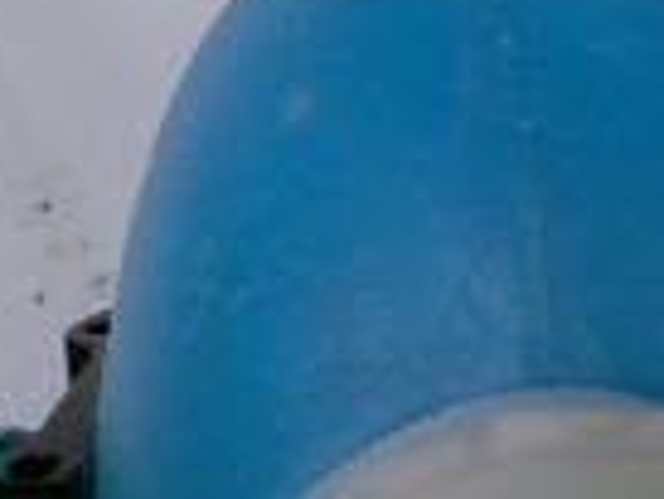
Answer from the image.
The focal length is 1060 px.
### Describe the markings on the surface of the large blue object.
It has faint scratches and scuffs, along with a small pale spot near the upper left.

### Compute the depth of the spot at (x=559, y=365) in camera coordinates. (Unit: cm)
7.9 centimeters.

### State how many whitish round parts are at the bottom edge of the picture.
Just one.

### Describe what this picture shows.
A blurry close-up of a rounded, smooth object above a pale surface, with a whitish round part at the bottom and a dark gripper-like part at the lower left.

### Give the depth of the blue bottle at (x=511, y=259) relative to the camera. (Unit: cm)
8.3 centimeters.

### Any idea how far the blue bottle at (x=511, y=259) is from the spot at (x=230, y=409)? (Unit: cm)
2.5 centimeters.

